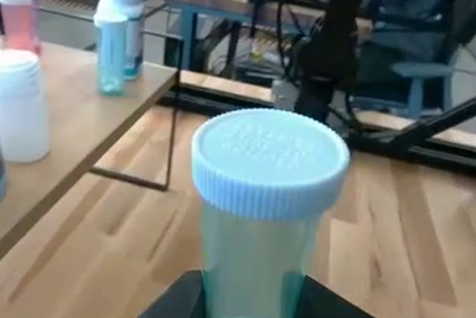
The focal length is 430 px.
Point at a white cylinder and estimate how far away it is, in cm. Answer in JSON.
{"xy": [11, 70], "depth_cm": 23.5}
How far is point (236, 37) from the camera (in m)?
2.596
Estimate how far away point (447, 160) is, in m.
0.640
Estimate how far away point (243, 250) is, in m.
0.078
